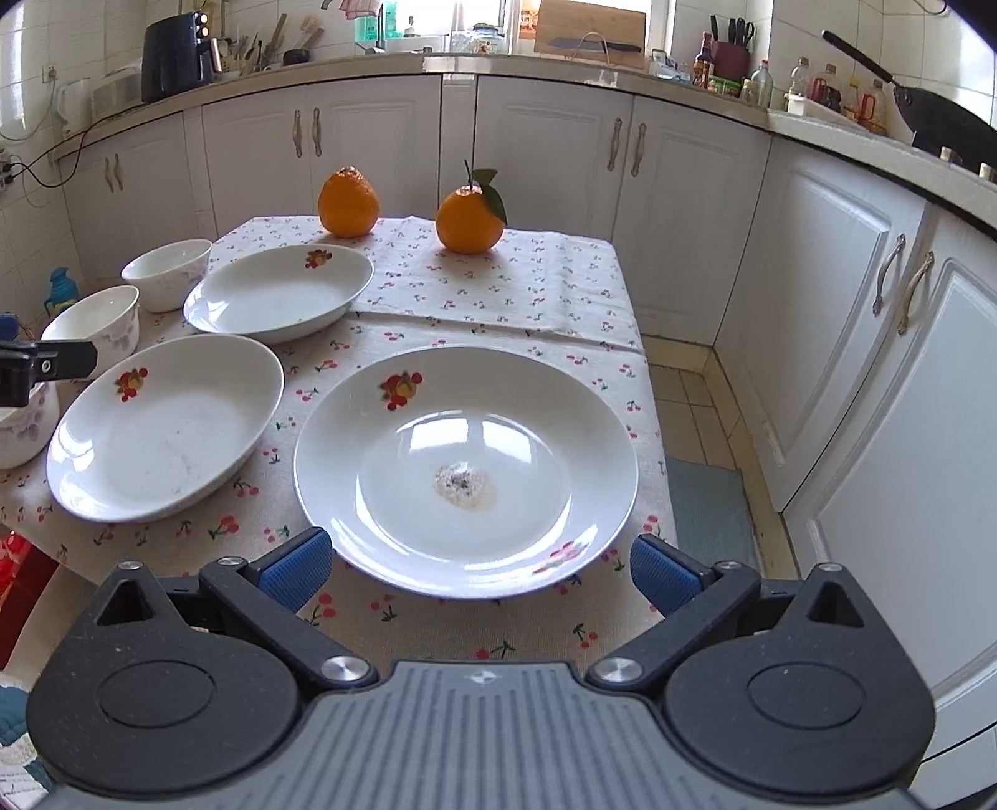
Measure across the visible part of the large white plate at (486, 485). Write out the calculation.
True size ≈ 17.8 cm
Edges: (295, 450), (635, 495)
Size in the image = √((635 - 295)² + (495 - 450)²) = 343 px
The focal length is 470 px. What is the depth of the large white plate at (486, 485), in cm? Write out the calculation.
Distance = focal length · true size / size in the image = 470 · 17.8 / 343 = 24.4 cm
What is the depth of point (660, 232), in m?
1.095
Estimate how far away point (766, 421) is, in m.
0.927
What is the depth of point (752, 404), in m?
1.007
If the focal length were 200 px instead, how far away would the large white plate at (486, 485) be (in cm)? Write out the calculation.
Distance = focal length · true size / size in the image = 200 · 17.8 / 343 = 10.4 cm
